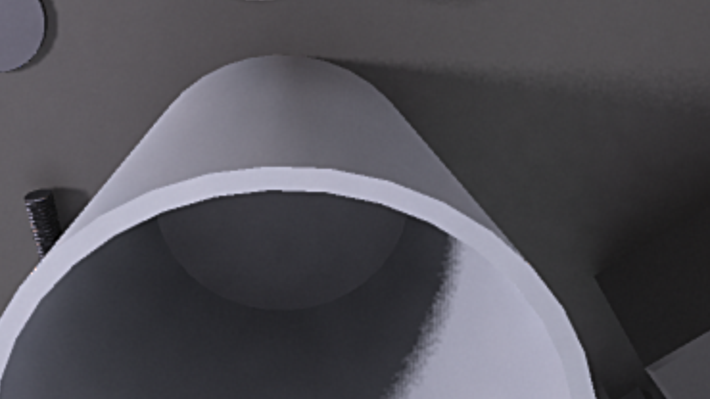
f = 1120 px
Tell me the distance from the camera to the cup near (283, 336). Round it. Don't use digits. twenty-three centimetres
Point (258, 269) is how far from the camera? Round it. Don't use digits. twenty-three centimetres
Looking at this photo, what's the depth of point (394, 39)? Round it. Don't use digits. twenty-two centimetres
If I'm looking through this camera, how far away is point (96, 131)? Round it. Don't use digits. twenty-two centimetres
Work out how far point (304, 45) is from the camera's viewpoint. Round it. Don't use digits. twenty-two centimetres
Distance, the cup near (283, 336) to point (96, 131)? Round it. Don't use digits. six centimetres
